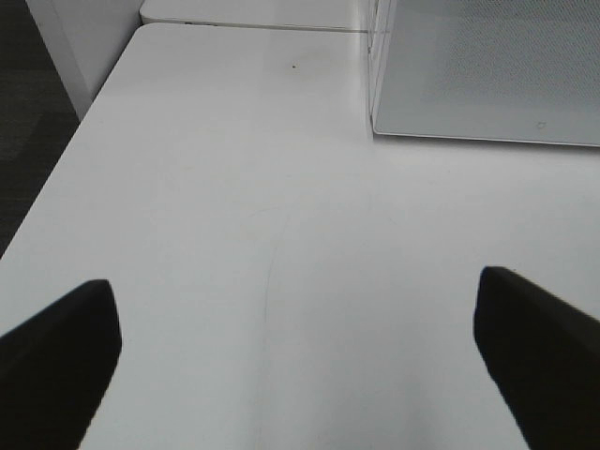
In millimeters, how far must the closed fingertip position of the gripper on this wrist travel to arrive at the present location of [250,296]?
292

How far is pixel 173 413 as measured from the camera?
0.342 meters

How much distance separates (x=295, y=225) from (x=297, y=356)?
13.3cm

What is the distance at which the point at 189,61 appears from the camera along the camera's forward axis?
64.6cm

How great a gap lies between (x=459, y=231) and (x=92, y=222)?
36.0 cm

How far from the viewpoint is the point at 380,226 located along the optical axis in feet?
1.498

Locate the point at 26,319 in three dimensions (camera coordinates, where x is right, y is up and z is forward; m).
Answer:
(-0.227, -0.096, 0.391)

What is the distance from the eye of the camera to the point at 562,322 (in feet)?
0.295

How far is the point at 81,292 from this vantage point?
4.27 inches

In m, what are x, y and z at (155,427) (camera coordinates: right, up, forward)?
(-0.103, -0.161, 0.336)

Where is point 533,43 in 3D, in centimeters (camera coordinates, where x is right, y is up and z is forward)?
(21.5, 14.7, 42.7)

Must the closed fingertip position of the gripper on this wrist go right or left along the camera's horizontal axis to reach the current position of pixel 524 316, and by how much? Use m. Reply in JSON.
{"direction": "right", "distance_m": 0.048}

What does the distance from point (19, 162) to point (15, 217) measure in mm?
245

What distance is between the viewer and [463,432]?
335 millimetres

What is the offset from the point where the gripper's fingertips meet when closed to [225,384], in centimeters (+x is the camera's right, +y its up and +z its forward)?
(-5.6, -10.6, 23.5)

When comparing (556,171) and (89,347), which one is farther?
(556,171)

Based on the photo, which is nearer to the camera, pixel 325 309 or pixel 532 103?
pixel 325 309

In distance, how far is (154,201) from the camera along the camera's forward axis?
1.569ft

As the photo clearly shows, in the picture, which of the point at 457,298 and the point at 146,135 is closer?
the point at 457,298

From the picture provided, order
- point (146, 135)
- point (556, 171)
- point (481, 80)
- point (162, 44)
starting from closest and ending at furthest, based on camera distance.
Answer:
point (481, 80), point (556, 171), point (146, 135), point (162, 44)

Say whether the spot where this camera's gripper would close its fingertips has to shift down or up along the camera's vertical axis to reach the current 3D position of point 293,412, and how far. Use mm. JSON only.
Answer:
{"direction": "down", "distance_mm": 121}

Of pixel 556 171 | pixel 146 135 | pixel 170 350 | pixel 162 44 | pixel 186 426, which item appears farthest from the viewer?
pixel 162 44

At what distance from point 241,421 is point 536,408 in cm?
28.3

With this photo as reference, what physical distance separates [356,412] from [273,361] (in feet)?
0.241

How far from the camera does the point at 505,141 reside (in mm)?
534

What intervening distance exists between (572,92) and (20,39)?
7.418 ft

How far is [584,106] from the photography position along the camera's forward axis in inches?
18.68
